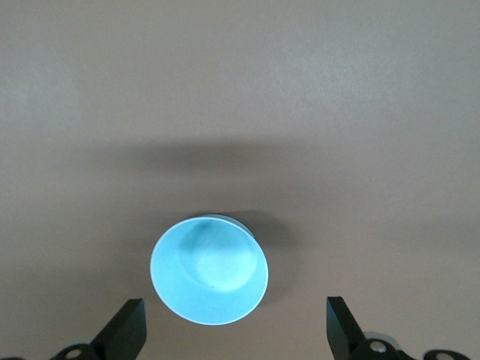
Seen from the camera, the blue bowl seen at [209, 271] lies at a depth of 14.0 inches.
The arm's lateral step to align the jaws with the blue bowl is 1.6 inches to the left.
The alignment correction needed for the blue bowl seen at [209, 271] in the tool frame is 1.6 inches to the left and 2.1 inches down.
